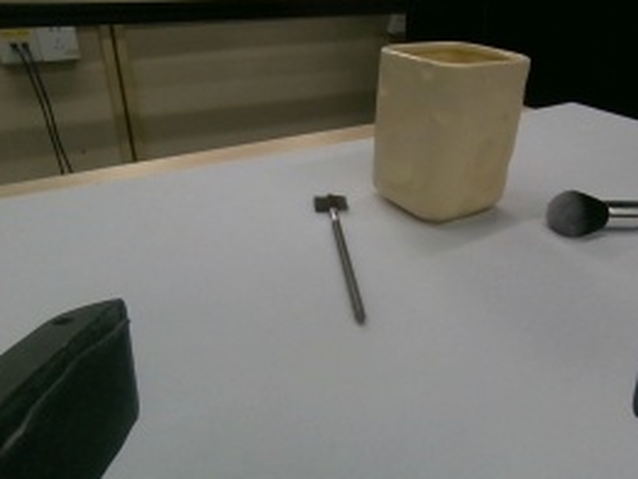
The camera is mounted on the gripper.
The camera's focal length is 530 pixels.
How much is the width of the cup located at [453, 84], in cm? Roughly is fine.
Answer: Around 10 centimeters
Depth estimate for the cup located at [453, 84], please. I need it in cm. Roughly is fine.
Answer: Around 32 centimeters
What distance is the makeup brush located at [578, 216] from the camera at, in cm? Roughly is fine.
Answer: Around 36 centimeters
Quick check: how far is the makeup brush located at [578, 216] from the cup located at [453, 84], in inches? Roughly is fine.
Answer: Around 5 inches
